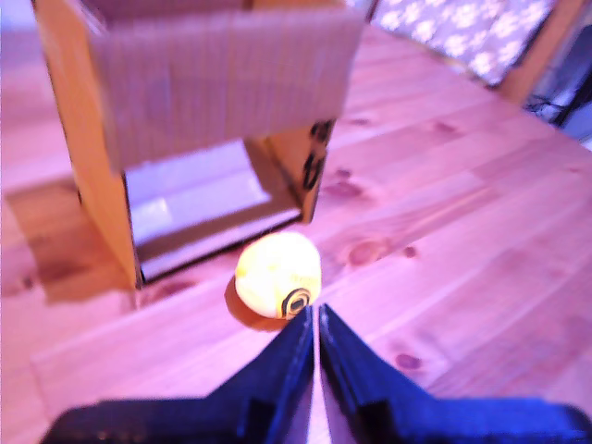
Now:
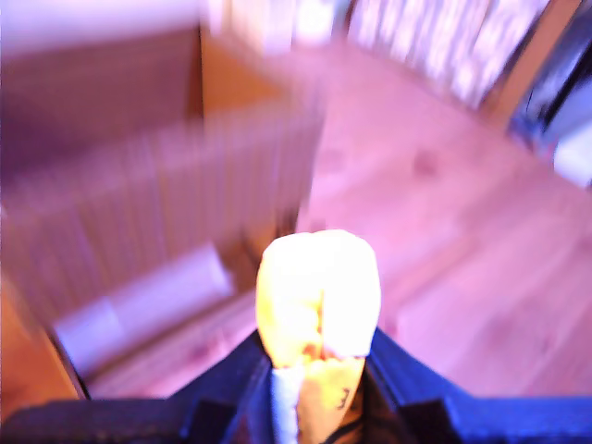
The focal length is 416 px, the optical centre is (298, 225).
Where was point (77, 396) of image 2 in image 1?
[132, 259]
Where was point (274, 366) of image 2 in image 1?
moved
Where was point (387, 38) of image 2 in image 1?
[408, 23]
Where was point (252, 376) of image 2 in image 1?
on the gripper
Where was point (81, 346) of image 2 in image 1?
[135, 225]
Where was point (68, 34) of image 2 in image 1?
out of view
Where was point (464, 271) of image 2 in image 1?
[481, 211]
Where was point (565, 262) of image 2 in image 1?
[577, 212]
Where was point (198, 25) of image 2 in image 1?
out of view
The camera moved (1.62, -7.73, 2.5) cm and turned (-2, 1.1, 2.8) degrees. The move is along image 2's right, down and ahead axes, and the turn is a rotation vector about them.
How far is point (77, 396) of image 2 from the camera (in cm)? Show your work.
Same point in image 1: (132, 259)
Lens distortion: small
Without the rotation = (132, 259) rotated by (2, -1.1, -2.8) degrees = (125, 253)
Parallax in y = 253 - 396 = -143 px
Pixels from centre = 253 - 225 = 28 px
Depth = (focal length * move down - pixels from centre * move ahead) / parallax = (416 * (-7.73) - 28 * 2.5) / (-143) = (-3215.68 - 70) / (-143) = -3285.68 / (-143) = 23.0 cm
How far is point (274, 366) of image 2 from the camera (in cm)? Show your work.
Same point in image 1: it moved, so can't triangulate
Estimated depth ~ 9.4 cm
